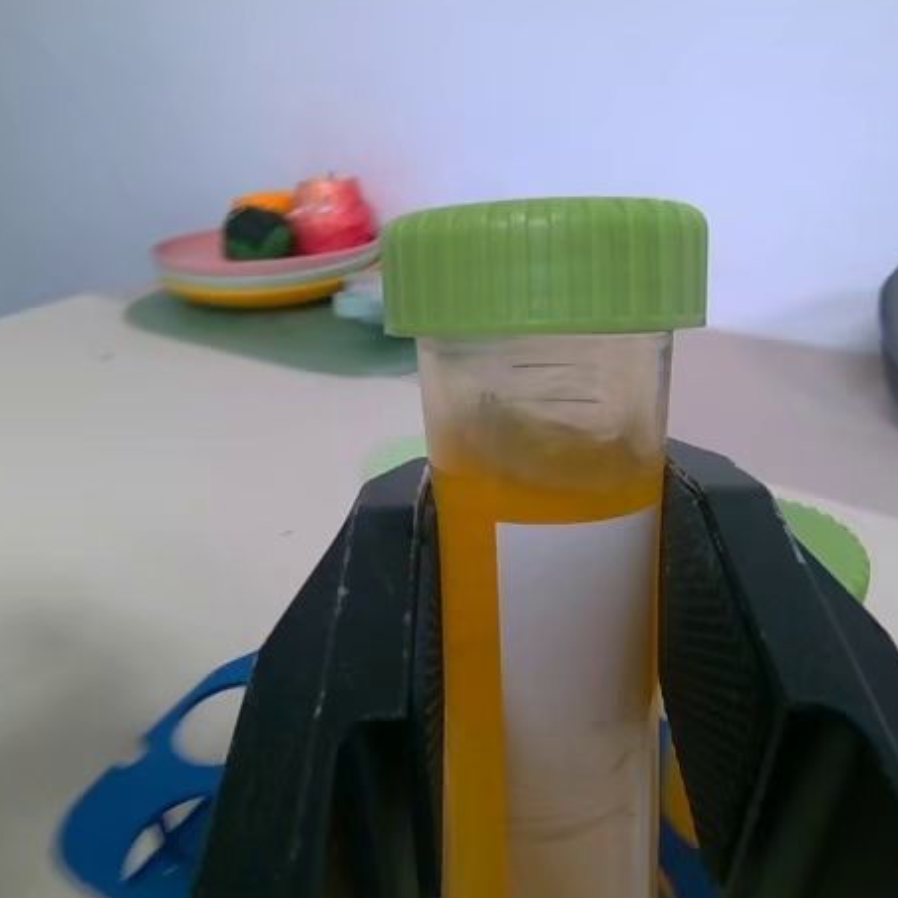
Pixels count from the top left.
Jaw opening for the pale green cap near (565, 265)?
The pale green cap near (565, 265): about 1.2 cm.
